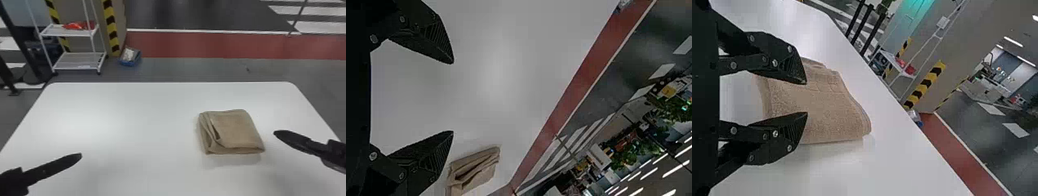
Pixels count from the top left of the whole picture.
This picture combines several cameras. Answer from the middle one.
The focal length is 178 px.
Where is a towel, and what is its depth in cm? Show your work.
Location: (476, 167)
Edges: (446, 182), (497, 162)
Apparent size = sqrt((497 - 446)**2 + (182 - 162)**2) = 55 px
Real size ~ 17.4 cm
Depth = focal length * real size / apparent size = 178 * 17.4 / 55 = 56.3 cm
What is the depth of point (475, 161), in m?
0.54
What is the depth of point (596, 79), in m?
2.99
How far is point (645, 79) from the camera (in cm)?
520.6
